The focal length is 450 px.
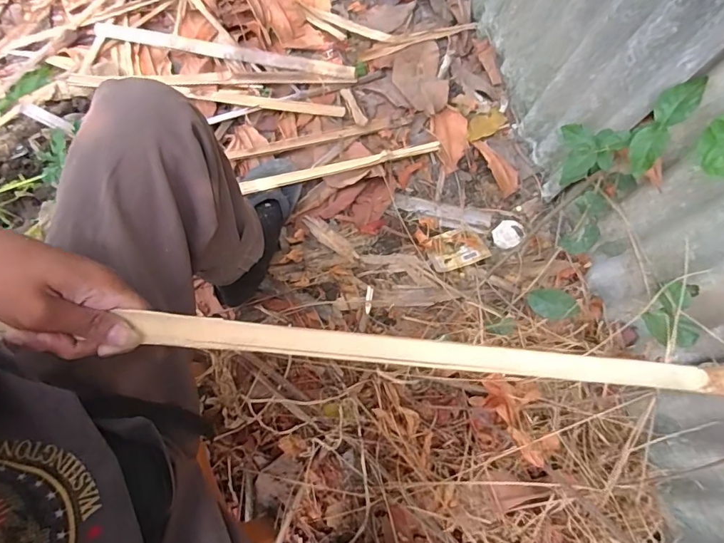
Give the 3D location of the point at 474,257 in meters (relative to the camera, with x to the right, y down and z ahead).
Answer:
(0.205, -0.025, 0.851)

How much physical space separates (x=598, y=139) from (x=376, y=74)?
505 millimetres

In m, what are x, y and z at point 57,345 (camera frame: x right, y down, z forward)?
(-0.207, 0.050, 0.283)

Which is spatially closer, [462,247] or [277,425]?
[277,425]

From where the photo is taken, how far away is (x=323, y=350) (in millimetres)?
315

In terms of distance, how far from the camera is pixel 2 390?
1.219 ft

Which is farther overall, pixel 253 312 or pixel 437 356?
pixel 253 312

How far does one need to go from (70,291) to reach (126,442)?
216 millimetres

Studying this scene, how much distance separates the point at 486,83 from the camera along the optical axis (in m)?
1.00

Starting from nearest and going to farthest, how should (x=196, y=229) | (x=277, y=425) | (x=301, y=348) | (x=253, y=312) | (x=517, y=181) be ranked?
(x=301, y=348)
(x=196, y=229)
(x=277, y=425)
(x=253, y=312)
(x=517, y=181)

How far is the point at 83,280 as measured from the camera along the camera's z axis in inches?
10.87

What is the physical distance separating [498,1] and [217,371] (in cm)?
95.2

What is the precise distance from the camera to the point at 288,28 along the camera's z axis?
1.02 m

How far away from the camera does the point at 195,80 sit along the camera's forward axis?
36.87 inches

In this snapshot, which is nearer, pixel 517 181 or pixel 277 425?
pixel 277 425

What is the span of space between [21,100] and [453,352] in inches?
41.40

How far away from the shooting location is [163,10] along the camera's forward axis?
101.0 cm

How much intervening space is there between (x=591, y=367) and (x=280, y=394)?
0.52 meters

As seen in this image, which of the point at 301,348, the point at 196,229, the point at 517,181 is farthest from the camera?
the point at 517,181

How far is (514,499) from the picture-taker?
2.316 feet

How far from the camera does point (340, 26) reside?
1.03 m

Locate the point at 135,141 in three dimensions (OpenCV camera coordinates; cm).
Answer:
(-19.8, -11.4, 37.1)

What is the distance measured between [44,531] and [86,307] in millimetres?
177
